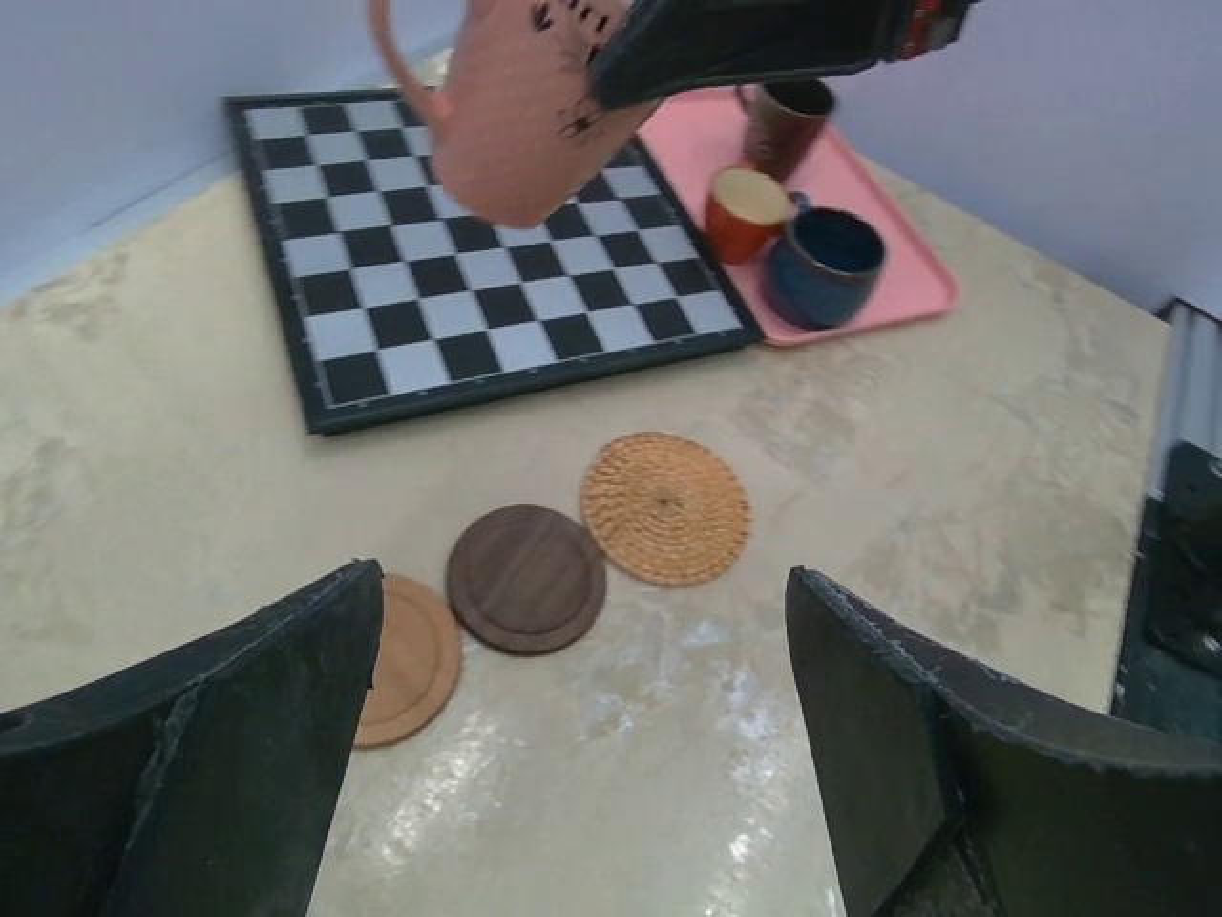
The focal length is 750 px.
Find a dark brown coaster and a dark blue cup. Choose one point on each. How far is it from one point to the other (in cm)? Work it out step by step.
Dark brown coaster: pixel (524, 574), depth ~ 41.7 cm
Dark blue cup: pixel (825, 262), depth ~ 57.4 cm
Gap in the image plane ~ 30.3 cm
Depth gap = 57.4 - 41.7 = 15.7 cm
Total distance = sqrt(gap in the image plane**2 + depth gap**2) = sqrt(30.3**2 + 15.7**2) = 34.1 cm
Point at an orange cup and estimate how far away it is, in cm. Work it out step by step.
Position in the image: (749, 205)
Edge pixels: (710, 239), (771, 178)
Size in pixels = sqrt((771 - 710)**2 + (239 - 178)**2) = 86 px
Actual size ~ 6.8 cm
Depth = focal length * actual size / size in pixels = 750 * 6.8 / 86 = 59.3 cm
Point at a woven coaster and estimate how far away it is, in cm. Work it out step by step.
Position in the image: (663, 505)
Edge pixels: (589, 472), (741, 548)
Size in pixels = sqrt((741 - 589)**2 + (548 - 472)**2) = 170 px
Actual size ~ 10.4 cm
Depth = focal length * actual size / size in pixels = 750 * 10.4 / 170 = 45.9 cm
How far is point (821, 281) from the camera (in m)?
0.530
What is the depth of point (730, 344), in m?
0.526
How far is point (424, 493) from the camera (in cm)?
43.7
